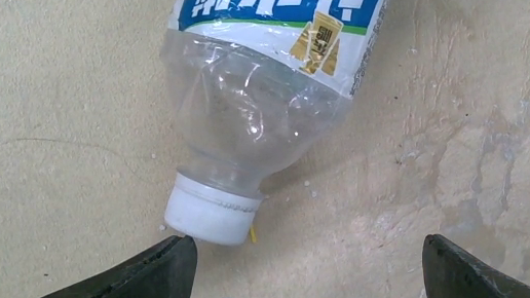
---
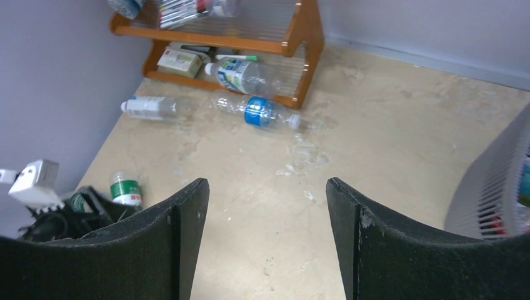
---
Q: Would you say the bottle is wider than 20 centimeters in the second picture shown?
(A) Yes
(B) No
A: B
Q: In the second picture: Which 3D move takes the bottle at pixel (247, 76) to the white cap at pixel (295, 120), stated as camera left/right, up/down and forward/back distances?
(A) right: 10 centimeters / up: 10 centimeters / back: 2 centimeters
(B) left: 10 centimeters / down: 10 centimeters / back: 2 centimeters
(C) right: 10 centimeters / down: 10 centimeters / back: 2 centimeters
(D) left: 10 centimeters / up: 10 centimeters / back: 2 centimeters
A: C
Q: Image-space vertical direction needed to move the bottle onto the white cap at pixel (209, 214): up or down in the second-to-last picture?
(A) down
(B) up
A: A
